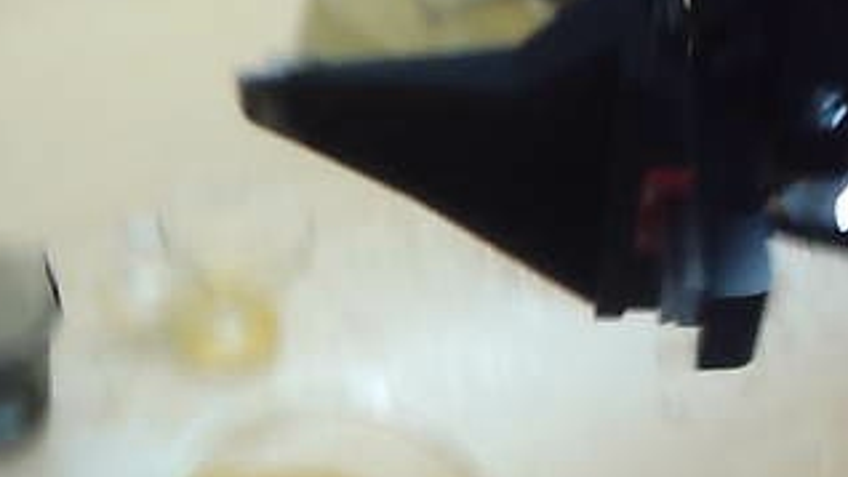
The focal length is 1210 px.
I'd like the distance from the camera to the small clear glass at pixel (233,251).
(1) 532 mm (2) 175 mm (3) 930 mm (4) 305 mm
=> 1
